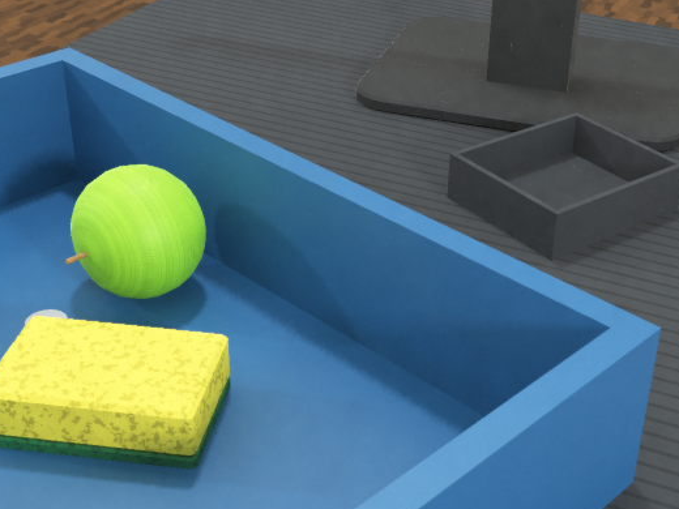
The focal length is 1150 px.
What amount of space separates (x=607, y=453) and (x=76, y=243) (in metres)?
0.263

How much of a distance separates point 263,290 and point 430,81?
26.9 centimetres

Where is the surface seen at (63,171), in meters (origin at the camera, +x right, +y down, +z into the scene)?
(-0.155, -0.047, 0.660)

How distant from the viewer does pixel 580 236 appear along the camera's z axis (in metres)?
0.606

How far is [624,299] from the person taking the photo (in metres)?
0.569

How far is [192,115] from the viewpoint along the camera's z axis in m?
0.572

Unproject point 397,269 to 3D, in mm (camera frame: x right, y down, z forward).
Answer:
(25, 6, 492)

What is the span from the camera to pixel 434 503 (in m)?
0.342

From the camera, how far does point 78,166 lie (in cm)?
66.2

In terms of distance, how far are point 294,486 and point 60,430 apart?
0.094 meters

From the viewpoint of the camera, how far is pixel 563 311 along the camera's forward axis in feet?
1.412

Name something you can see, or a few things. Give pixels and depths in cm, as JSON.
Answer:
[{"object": "sponge", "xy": [107, 392], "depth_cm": 45.5}, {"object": "tray", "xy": [563, 179], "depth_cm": 67.3}, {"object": "monitor", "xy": [541, 55], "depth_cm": 76.0}]

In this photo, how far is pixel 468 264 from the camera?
0.459 meters

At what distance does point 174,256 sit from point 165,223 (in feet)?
0.052

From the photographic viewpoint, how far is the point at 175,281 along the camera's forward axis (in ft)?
1.783
